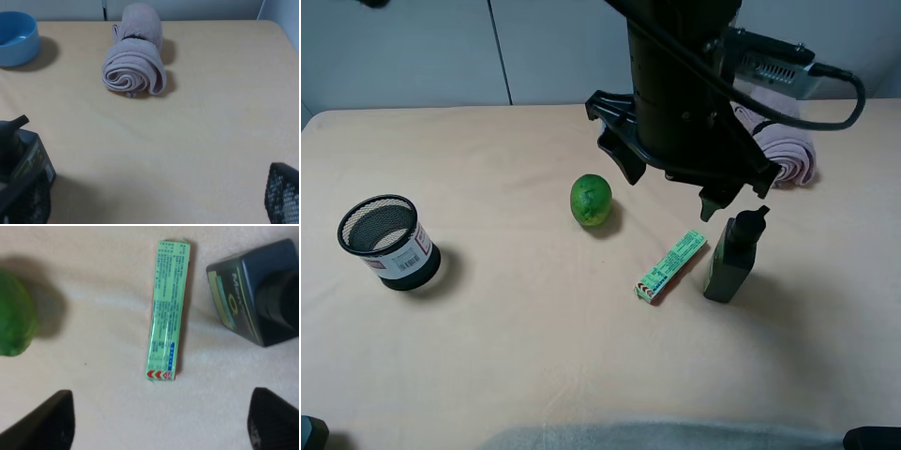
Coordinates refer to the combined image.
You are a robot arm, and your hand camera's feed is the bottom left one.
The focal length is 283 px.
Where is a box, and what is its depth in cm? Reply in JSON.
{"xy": [166, 309], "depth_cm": 25.5}
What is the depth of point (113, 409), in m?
0.291
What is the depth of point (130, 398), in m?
0.289
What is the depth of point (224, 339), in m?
0.279
